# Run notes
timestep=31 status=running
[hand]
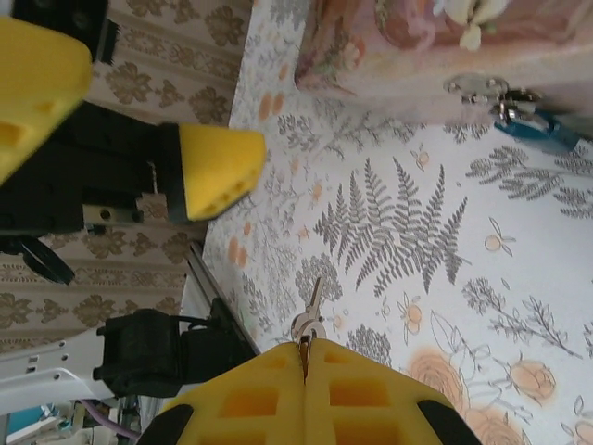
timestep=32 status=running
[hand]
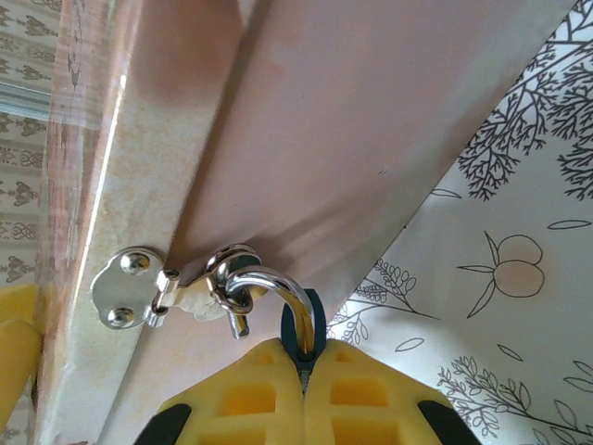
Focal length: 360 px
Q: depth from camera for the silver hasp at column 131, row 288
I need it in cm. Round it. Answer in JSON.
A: {"value_cm": 8}
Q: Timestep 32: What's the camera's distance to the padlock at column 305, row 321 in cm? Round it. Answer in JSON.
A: {"value_cm": 8}
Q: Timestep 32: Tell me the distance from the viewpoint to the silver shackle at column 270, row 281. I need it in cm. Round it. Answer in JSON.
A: {"value_cm": 8}
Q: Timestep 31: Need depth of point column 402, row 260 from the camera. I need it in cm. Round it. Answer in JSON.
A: {"value_cm": 24}
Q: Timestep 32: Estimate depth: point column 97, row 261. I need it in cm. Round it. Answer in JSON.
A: {"value_cm": 7}
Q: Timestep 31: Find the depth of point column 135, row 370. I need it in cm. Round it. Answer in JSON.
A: {"value_cm": 36}
